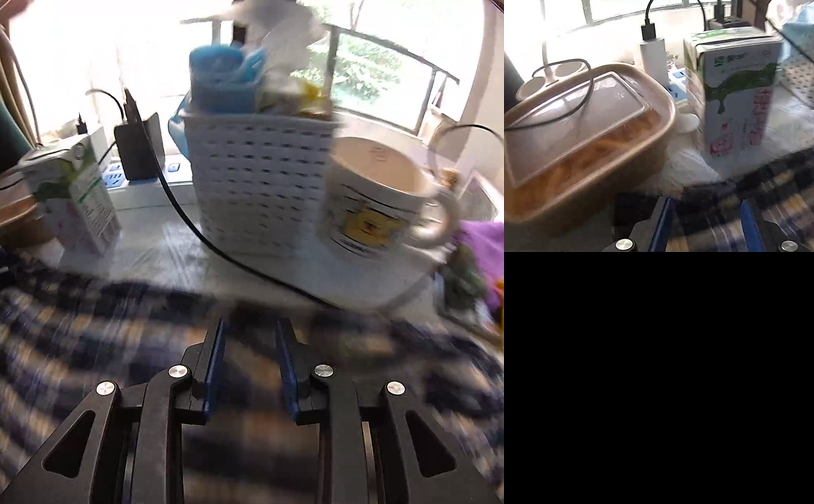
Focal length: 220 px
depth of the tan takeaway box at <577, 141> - 5.6 inches.
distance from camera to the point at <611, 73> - 7.6 inches.
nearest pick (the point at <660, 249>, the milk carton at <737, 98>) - The point at <660, 249>.
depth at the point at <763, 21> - 10.2 inches.
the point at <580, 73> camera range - 7.8 inches.
